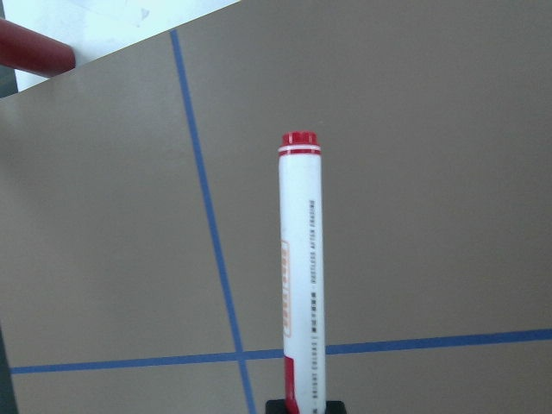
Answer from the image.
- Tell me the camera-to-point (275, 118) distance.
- It's about 17.2 inches away.
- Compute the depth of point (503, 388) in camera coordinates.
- The depth is 14.8 inches.
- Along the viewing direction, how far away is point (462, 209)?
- Close to 15.0 inches.
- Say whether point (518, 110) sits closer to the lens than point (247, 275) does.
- Yes.
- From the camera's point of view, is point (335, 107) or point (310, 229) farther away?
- The more distant is point (335, 107).
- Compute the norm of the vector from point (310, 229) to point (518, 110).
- ~12.8 inches
